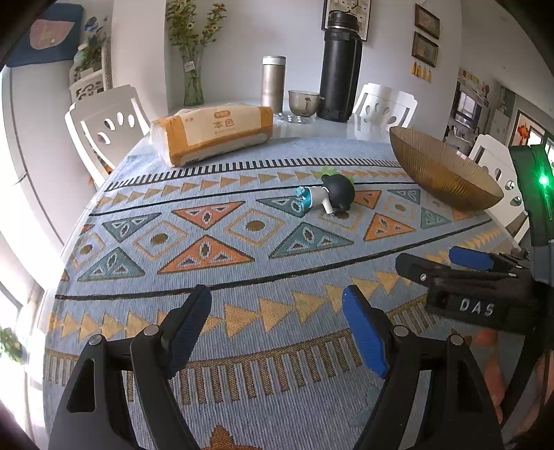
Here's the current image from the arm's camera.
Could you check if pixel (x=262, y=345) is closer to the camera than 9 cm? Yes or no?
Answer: No
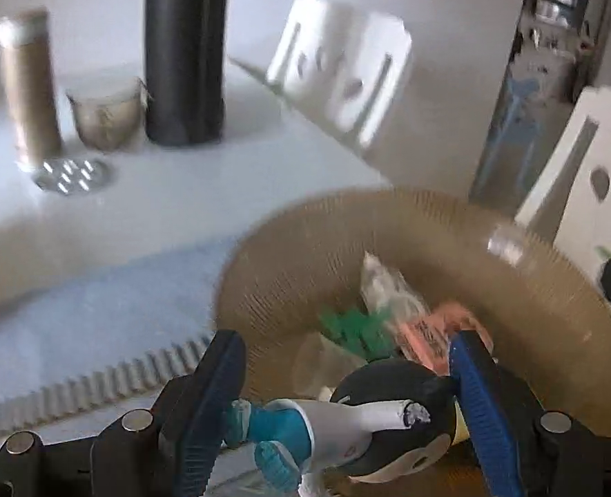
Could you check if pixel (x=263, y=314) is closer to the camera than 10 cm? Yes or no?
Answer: No
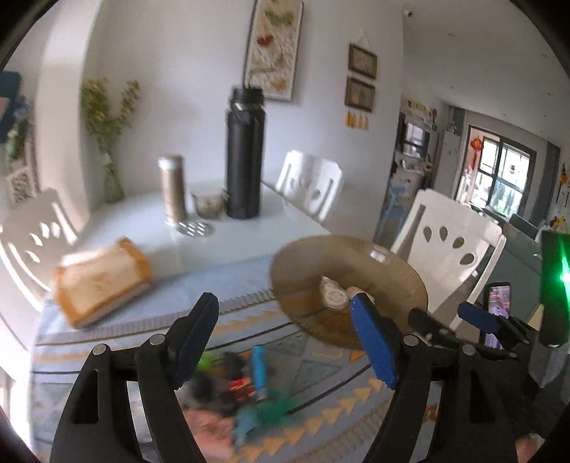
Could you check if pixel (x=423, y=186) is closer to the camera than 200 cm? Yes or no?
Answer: No
